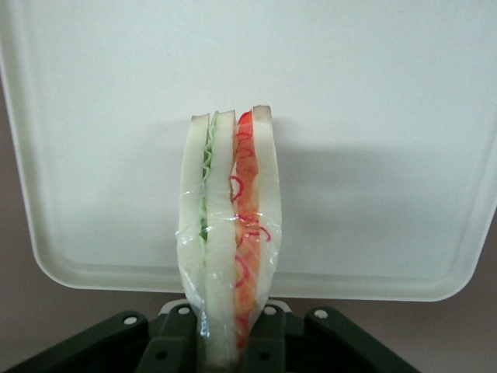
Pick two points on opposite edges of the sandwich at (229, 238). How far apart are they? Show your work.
Physical size ≈ 4.6 cm
Endpoints: (176, 238), (281, 238)
Apparent size = 281 − 176 = 105 px
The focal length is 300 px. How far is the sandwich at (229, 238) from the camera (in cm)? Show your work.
Distance = focal length × physical size / apparent size = 300 × 4.6 / 105 = 13.1 cm
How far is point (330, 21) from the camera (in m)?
0.206
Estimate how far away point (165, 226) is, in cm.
25.3
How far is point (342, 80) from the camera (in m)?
0.218
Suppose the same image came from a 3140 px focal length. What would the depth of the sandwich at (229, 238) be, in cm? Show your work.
Distance = focal length × physical size / apparent size = 3140 × 4.6 / 105 = 137.6 cm
